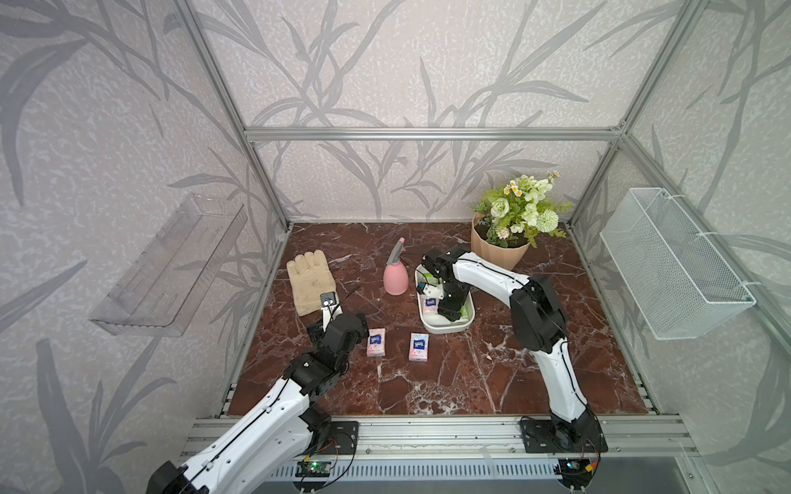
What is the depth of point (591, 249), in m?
1.17
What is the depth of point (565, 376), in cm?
60.8
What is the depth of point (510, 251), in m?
0.94
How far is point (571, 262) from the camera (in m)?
1.11
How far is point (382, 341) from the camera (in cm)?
88.6
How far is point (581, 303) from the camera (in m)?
1.00
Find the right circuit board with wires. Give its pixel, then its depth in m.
(574, 473), 0.735 m
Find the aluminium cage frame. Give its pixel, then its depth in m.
(561, 439), 0.665 m
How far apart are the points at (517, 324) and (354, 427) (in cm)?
49.6
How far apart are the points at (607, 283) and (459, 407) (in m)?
0.69
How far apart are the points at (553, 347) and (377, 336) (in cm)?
48.9
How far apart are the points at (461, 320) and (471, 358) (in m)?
0.11
